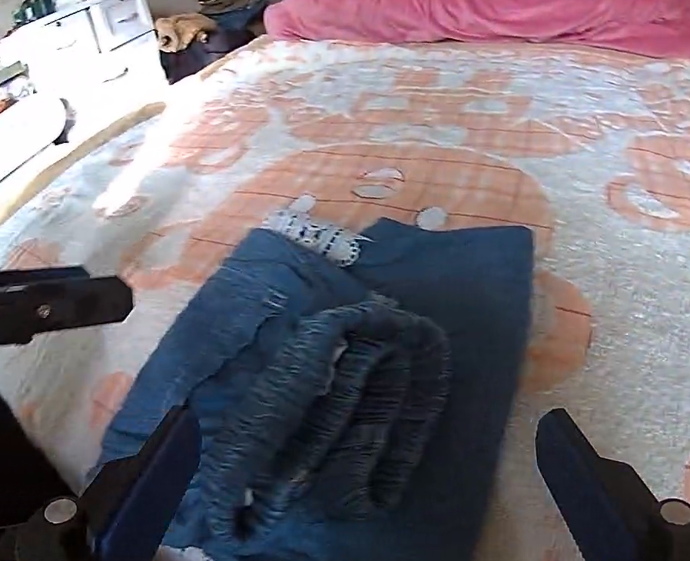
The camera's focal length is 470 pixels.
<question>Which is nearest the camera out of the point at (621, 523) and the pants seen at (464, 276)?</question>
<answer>The point at (621, 523)</answer>
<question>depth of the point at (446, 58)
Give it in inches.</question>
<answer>About 27.0 inches</answer>
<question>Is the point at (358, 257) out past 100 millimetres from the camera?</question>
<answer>Yes</answer>
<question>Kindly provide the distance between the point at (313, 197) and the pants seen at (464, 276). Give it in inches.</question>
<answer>About 7.7 inches</answer>
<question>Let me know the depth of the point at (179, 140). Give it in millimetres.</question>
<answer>About 608 millimetres</answer>
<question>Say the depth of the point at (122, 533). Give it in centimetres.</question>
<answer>About 6.9 centimetres</answer>
